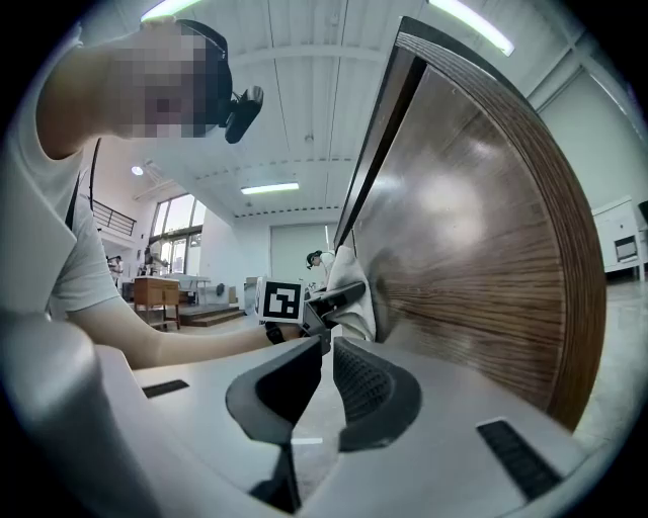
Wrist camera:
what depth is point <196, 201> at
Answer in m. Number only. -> 5.09
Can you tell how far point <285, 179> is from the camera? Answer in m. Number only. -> 3.35
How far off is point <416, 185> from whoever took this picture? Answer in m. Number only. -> 0.14
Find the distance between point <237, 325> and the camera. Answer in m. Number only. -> 2.60
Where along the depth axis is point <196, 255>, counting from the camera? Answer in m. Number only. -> 4.81
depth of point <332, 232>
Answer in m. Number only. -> 5.17
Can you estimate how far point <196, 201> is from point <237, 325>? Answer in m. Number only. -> 5.84
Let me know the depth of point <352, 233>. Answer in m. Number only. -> 0.43
